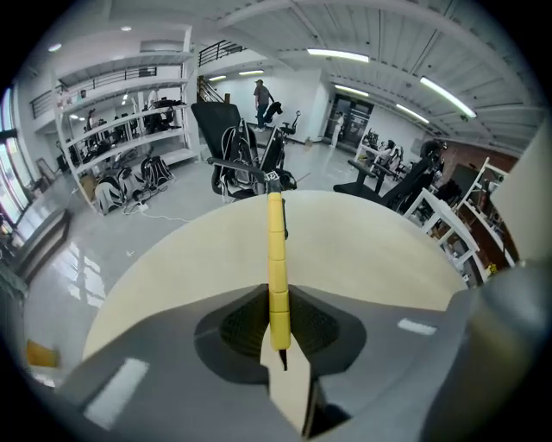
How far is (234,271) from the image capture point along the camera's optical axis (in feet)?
0.595

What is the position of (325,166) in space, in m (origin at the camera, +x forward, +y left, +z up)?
(3.023, -1.252, 1.354)

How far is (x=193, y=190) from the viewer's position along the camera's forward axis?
1.511m

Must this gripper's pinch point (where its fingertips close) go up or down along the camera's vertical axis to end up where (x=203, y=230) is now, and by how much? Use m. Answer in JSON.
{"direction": "up", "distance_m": 0.033}

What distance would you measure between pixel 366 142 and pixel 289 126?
8.447 ft

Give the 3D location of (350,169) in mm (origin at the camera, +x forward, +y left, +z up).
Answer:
(3275, -2124, 1433)

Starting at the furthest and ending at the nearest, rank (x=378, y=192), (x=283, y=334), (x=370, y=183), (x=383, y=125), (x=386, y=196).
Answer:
(x=383, y=125), (x=370, y=183), (x=378, y=192), (x=386, y=196), (x=283, y=334)

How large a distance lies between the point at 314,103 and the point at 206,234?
17.507 ft

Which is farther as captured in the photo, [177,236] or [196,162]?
[196,162]

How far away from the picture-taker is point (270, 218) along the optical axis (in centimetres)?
11.1

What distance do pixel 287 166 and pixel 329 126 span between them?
4933 millimetres

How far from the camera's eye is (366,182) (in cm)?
289.1

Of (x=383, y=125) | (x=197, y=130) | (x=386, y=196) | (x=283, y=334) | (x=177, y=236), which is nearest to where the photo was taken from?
(x=283, y=334)

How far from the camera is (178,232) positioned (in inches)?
8.19

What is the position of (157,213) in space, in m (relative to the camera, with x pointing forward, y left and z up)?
(1.144, 1.295, 0.070)

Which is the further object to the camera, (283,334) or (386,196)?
(386,196)

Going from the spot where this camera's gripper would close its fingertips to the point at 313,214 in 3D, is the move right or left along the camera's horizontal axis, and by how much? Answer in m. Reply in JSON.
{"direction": "right", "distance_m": 0.081}

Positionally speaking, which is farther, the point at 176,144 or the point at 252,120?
the point at 252,120

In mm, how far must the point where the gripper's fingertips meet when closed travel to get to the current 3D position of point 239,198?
791

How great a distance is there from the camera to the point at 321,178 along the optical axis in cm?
238.4

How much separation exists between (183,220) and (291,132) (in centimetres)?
433.8

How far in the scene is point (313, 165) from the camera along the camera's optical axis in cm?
287.7

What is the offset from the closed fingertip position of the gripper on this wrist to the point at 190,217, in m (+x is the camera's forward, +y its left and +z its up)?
(1.090, 0.883, 0.084)

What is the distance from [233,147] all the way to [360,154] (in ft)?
14.017

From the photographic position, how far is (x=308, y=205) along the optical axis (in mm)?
318

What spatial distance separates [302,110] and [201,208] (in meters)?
4.771

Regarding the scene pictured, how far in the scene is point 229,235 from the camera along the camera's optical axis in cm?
22.3
